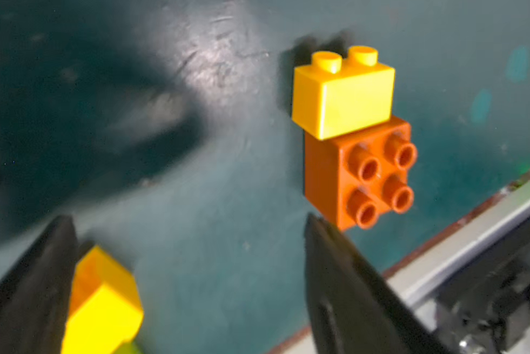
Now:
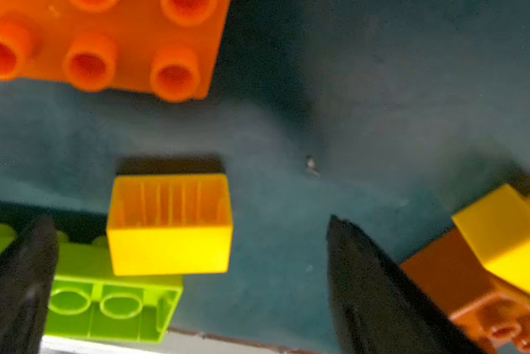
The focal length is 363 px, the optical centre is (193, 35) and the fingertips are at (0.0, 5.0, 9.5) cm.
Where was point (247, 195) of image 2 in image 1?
[134, 243]
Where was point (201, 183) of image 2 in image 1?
[82, 270]
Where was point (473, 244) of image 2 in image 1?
[308, 128]
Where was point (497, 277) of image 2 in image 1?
[338, 137]
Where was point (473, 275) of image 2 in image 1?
[326, 150]
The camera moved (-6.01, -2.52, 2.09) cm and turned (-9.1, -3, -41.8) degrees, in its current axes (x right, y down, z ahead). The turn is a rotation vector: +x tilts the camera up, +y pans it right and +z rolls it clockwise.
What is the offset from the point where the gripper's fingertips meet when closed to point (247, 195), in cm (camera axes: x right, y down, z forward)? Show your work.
Same point in image 1: (134, 243)
Lens distortion: small
Without the rotation = (134, 243) rotated by (9.1, 3, 41.8) degrees = (60, 98)
Parallax in x = 60 - 247 = -187 px
Pixels from centre = 60 - 193 = -133 px
Depth = (focal length * move right - pixels from centre * move ahead) / parallax = (363 * (-6.01) - (-133) * 2.09) / (-187) = (-2181.63 - (-277.97)) / (-187) = -1903.66 / (-187) = 10.2 cm
Right of the camera: about 1.5 cm
Down from the camera: about 4.2 cm
Offset = (right, down, depth) - fingertips = (1.5, 4.2, 10.2) - (0.0, 5.0, 9.5) = (1.5, -0.8, 0.7) cm
Between the fingers? maybe
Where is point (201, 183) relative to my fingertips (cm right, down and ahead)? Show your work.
Same point in image 1: (82, 270)
Lens distortion: small
Without the rotation = (82, 270) rotated by (9.1, 3, 41.8) degrees = (9, 83)
Parallax in x = 9 - 201 = -192 px
Pixels from centre = 9 - 193 = -184 px
Depth = (focal length * move right - pixels from centre * move ahead) / parallax = (363 * (-6.01) - (-184) * 2.09) / (-192) = (-2181.63 - (-384.56)) / (-192) = -1797.07 / (-192) = 9.4 cm
Right of the camera: about 0.2 cm
Down from the camera: about 3.6 cm
Offset = (right, down, depth) - fingertips = (0.2, 3.6, 9.4) - (0.0, 5.0, 9.5) = (0.2, -1.4, -0.1) cm
Between the fingers? maybe
